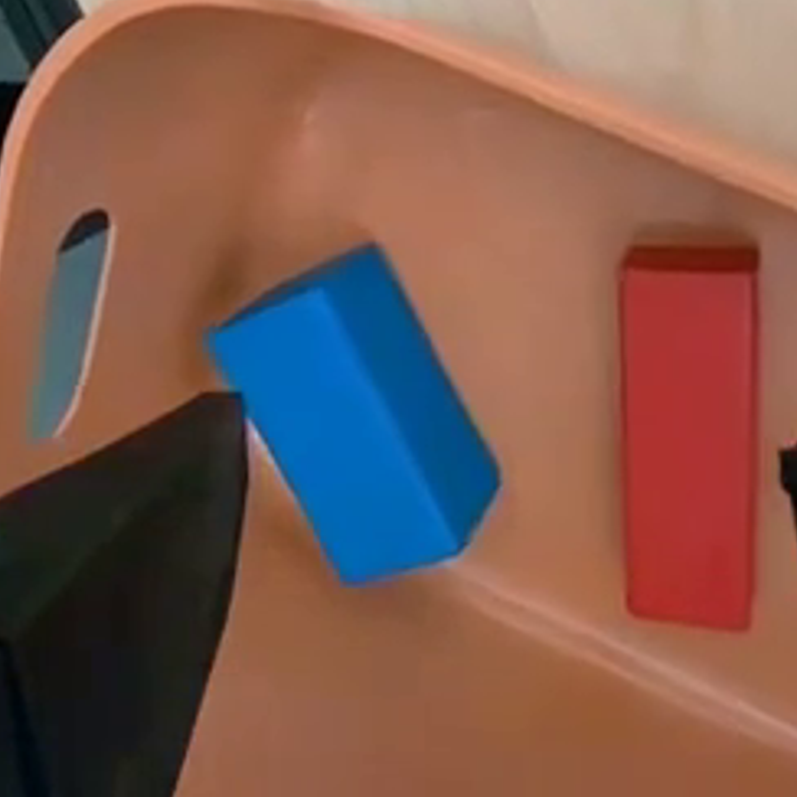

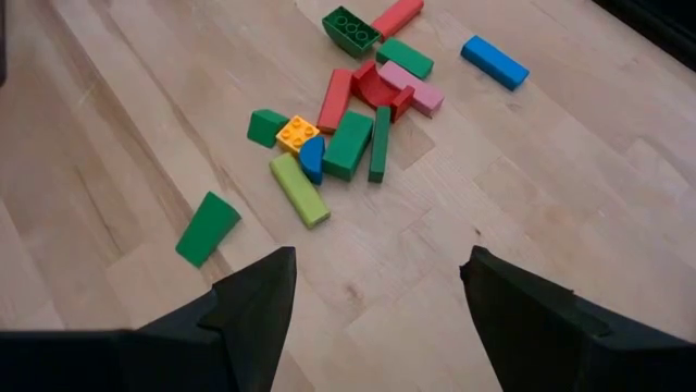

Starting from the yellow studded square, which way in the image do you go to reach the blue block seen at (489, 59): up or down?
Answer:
up
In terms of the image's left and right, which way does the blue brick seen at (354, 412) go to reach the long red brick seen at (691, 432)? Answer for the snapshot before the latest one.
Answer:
right
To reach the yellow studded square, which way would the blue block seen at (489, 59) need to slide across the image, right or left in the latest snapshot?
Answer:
left
